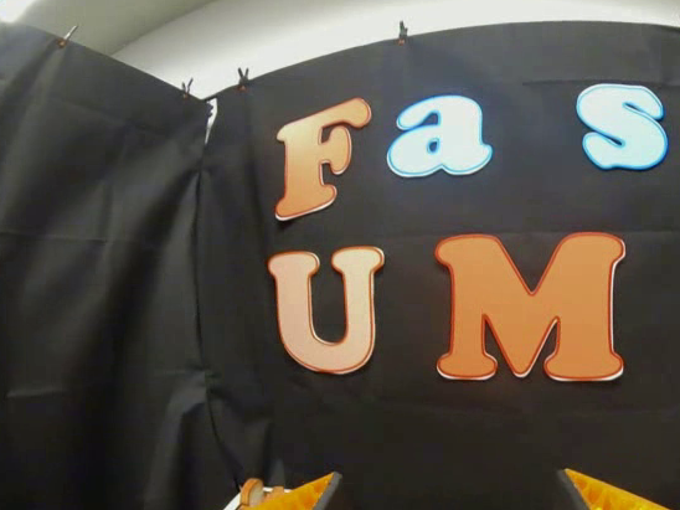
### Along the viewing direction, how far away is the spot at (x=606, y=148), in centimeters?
65.3 cm

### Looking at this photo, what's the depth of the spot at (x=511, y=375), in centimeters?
69.0 cm

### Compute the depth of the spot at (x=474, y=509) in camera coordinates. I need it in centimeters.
68.1 cm

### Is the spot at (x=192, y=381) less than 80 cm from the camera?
nope

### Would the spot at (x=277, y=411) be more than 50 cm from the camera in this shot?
yep

